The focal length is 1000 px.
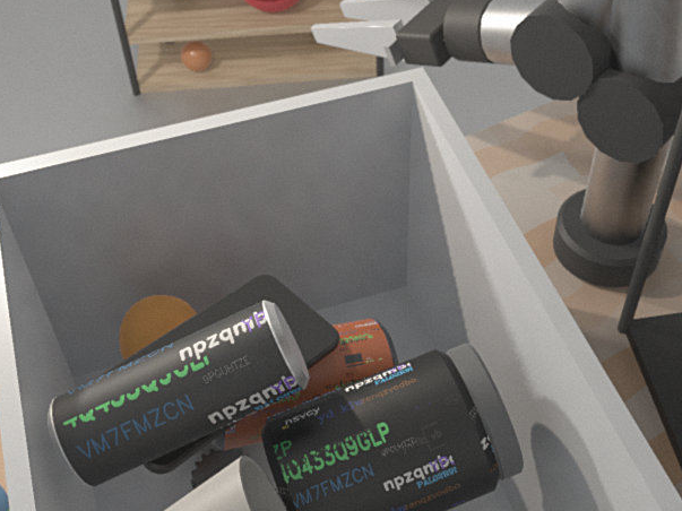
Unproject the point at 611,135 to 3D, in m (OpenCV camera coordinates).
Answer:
(0.195, -0.087, 0.723)

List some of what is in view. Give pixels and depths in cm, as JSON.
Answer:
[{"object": "jar", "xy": [391, 449], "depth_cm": 53.5}, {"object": "can", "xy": [177, 395], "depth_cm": 52.1}]

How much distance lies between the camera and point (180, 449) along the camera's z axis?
559 millimetres

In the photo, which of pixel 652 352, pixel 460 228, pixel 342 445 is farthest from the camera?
pixel 652 352

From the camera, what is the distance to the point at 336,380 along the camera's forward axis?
0.630 meters

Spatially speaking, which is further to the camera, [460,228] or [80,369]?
[80,369]

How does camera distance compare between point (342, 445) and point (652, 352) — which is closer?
point (342, 445)

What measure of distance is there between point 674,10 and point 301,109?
25.4 cm

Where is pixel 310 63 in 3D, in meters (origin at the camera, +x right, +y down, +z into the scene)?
(-0.067, -0.423, 2.221)

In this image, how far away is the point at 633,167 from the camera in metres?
0.749

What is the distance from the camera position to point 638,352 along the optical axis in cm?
77.5

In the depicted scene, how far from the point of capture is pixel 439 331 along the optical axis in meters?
0.770

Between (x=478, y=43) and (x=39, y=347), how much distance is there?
39.4 cm

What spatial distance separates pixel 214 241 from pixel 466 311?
187mm

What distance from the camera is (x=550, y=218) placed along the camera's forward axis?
0.883 m

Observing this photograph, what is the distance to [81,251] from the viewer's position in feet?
2.264

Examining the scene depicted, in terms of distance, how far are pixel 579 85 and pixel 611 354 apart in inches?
8.53

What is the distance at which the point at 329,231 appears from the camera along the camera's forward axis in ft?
2.476
